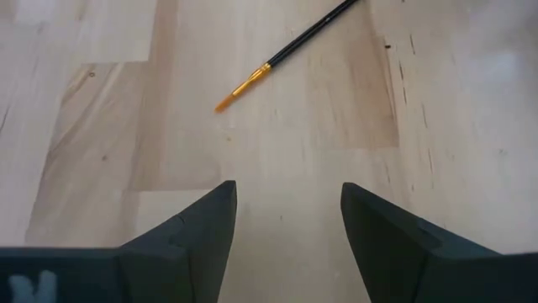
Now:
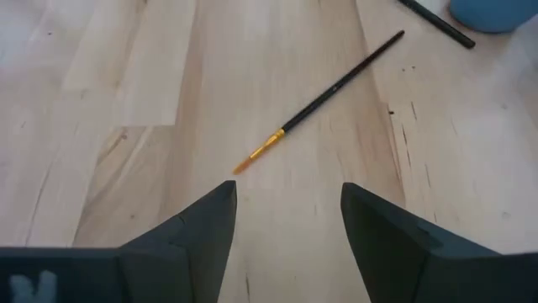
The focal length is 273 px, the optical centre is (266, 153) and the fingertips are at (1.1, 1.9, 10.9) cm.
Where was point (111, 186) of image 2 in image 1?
[79, 127]
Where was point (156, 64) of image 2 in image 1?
out of view
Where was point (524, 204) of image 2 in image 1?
[524, 142]
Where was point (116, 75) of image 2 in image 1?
[79, 7]
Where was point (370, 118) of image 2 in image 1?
[364, 53]
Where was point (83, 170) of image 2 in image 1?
[47, 112]
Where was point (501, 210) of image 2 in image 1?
[499, 149]
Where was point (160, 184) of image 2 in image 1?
[135, 124]
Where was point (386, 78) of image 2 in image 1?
[382, 8]
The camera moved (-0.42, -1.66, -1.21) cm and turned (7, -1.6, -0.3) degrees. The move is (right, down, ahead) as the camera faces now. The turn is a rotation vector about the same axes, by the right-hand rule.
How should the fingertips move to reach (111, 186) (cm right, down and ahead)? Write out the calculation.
In image 1: (79, 127)
Lens distortion: small
Without the rotation = (79, 127) rotated by (-7, 1.6, 0.3) degrees = (91, 160)
Parallax in y = 160 - 186 = -26 px
Pixels from centre = 160 - 153 = 7 px
Depth = (focal length × move down - pixels from centre × move ahead) / parallax = (273 × (-1.66) - 7 × (-1.21)) / (-26) = (-453.18 - (-8.47)) / (-26) = -444.71 / (-26) = 17.1 cm
Right of the camera = (x - centre x) × depth / focal length = (111 - 266) × 17.1 / 273 = -9.7 cm
Down from the camera = (y - centre y) × depth / focal length = (186 - 153) × 17.1 / 273 = 2.1 cm
From the fingertips = (right, down, depth) - fingertips = (-9.7, 2.1, 17.1) - (1.1, 1.9, 10.9) = (-10.8, 0.2, 6.2) cm
Between the fingers? no
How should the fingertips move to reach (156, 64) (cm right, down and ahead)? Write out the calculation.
In image 1: out of view, so can't triangulate
Depth by eye ≈ 20.8 cm
Right of the camera = (x - centre x) × depth / focal length = (156 - 266) × 20.8 / 273 = -8.4 cm
Down from the camera = (y - centre y) × depth / focal length = (64 - 153) × 20.8 / 273 = -6.8 cm
From the fingertips = (right, down, depth) - fingertips = (-8.4, -6.8, 20.8) - (1.1, 1.9, 10.9) = (-9.5, -8.7, 9.9) cm
Between the fingers? no
